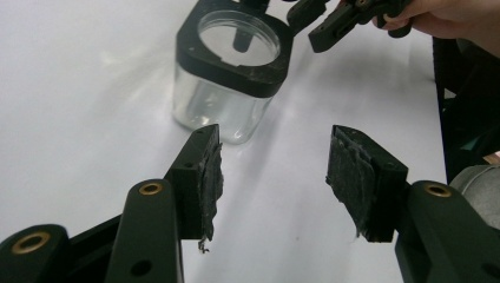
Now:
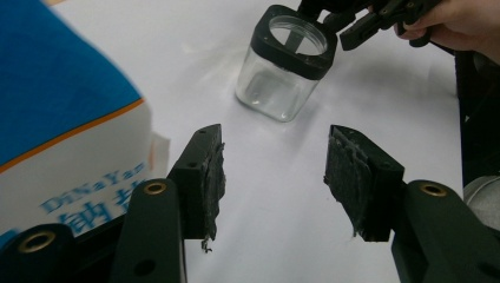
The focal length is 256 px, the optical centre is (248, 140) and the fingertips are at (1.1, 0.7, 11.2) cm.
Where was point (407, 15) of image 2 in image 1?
[390, 7]
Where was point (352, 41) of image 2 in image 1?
[324, 41]
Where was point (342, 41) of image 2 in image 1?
[312, 42]
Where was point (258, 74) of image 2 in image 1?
[198, 91]
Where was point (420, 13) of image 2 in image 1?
[405, 3]
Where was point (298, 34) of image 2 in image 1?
[246, 32]
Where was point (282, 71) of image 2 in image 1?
[223, 88]
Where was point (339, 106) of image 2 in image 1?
[307, 111]
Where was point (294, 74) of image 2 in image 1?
[238, 92]
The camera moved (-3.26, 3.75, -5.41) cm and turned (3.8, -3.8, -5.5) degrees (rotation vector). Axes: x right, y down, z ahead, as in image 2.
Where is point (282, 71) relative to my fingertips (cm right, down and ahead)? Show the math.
Same point in image 1: (223, 88)
Lens distortion: small
With the camera's turn undone = (223, 88) rotated by (-3.8, 3.8, 5.5) degrees = (244, 104)
Shift in x = 244 - 282 = -38 px
Pixels from centre = 244 - 248 = -4 px
Depth = (focal length * move right - pixels from centre * move ahead) / shift = (256 * (-3.26) - (-4) * (-5.41)) / (-38) = (-834.56 - 21.64) / (-38) = -856.2 / (-38) = 22.5 cm
Right of the camera = (x - centre x) * depth / focal length = (282 - 248) * 22.5 / 256 = 3.0 cm
Down from the camera = (y - centre y) * depth / focal length = (71 - 140) * 22.5 / 256 = -6.1 cm
Offset = (right, down, depth) - fingertips = (3.0, -6.1, 22.5) - (1.1, 0.7, 11.2) = (1.9, -6.8, 11.3) cm
If I closed now, would that point be between the fingertips? no
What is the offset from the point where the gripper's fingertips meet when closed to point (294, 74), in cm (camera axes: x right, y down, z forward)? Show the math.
Same point in image 1: (238, 92)
Lens distortion: small
With the camera's turn undone = (238, 92) rotated by (-3.8, 3.8, 5.5) degrees = (259, 109)
Shift in x = 259 - 294 = -35 px
Pixels from centre = 259 - 248 = 11 px
Depth = (focal length * move right - pixels from centre * move ahead) / shift = (256 * (-3.26) - 11 * (-5.41)) / (-35) = (-834.56 - (-59.51)) / (-35) = -775.05 / (-35) = 22.1 cm
Right of the camera = (x - centre x) * depth / focal length = (294 - 248) * 22.1 / 256 = 4.0 cm
Down from the camera = (y - centre y) * depth / focal length = (74 - 140) * 22.1 / 256 = -5.7 cm
Offset = (right, down, depth) - fingertips = (4.0, -5.7, 22.1) - (1.1, 0.7, 11.2) = (2.9, -6.4, 10.9) cm
If I closed now, would that point be between the fingertips? no
